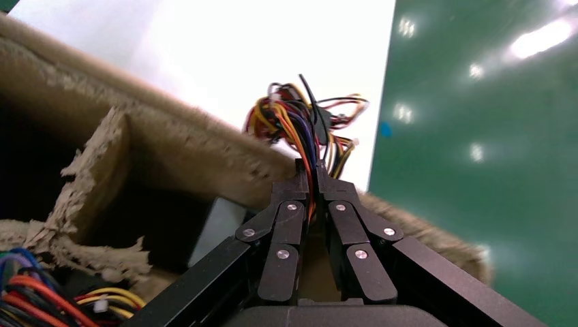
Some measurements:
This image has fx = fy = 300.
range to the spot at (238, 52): 50 centimeters.
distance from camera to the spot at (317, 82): 56 centimeters.
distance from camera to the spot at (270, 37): 54 centimeters.
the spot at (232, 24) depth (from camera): 51 centimeters.
